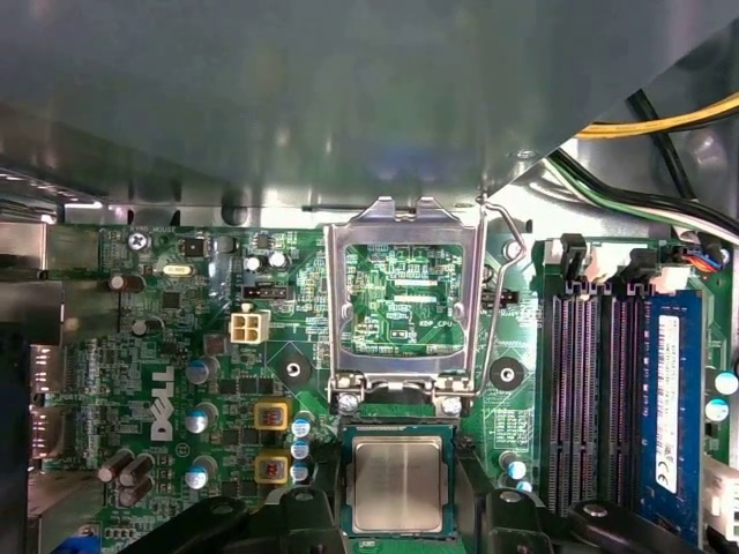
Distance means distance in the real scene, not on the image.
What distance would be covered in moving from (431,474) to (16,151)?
14.6 cm

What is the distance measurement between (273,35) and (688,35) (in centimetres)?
4.6

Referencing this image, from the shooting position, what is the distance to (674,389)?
137mm

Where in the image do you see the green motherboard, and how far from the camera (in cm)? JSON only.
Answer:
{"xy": [174, 382], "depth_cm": 16.1}

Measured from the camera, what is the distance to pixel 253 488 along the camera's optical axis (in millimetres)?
159

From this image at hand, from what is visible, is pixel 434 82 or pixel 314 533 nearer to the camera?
pixel 434 82

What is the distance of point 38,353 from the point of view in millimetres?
153

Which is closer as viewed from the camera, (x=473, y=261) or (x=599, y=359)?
(x=473, y=261)

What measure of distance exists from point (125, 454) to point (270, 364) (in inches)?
2.34

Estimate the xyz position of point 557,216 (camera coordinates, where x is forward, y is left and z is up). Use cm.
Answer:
(16.9, -7.0, 2.5)

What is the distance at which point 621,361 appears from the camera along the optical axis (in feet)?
0.509

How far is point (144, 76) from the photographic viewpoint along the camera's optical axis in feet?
0.206

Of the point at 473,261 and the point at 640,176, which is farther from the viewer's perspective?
the point at 640,176

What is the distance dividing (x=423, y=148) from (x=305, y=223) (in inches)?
3.20

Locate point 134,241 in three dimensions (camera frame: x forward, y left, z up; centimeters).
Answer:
(16.1, 8.4, 1.4)

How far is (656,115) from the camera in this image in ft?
0.552

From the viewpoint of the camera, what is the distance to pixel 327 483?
0.407 feet

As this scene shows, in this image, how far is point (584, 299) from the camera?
15.6 cm
